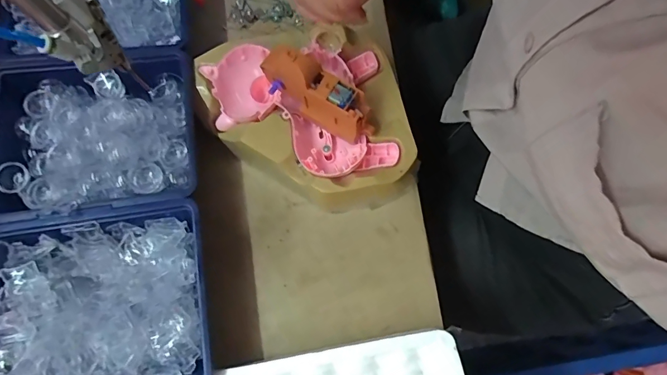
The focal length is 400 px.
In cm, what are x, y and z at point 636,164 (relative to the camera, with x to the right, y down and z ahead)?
(14.8, -1.1, 19.5)

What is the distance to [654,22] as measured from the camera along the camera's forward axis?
18.0 centimetres

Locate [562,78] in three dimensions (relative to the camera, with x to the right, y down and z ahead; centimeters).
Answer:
(13.0, -6.2, 22.7)

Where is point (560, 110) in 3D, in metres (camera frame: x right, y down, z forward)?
(0.132, -0.045, 0.233)

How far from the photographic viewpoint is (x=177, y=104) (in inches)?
14.60

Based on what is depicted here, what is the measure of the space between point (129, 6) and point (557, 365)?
701mm

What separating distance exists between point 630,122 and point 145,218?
32.8 cm

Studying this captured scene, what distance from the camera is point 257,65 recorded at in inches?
14.86

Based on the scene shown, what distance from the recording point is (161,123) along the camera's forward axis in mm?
356

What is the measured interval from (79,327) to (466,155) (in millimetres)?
366

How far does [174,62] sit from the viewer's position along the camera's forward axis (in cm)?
37.3

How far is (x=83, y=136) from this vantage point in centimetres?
33.2

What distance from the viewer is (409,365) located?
31.7 cm

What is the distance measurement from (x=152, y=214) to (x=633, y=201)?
32.0 centimetres

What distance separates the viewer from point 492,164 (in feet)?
1.258

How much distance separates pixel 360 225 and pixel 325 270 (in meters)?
0.052

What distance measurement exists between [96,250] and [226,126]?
0.487ft

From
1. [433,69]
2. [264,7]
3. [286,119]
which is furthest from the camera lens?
[433,69]

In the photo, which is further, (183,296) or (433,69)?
(433,69)

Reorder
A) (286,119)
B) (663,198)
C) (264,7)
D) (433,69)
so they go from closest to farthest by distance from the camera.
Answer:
1. (663,198)
2. (286,119)
3. (264,7)
4. (433,69)

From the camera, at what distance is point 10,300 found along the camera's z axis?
0.297m

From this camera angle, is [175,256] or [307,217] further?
[307,217]

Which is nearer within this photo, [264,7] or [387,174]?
[387,174]
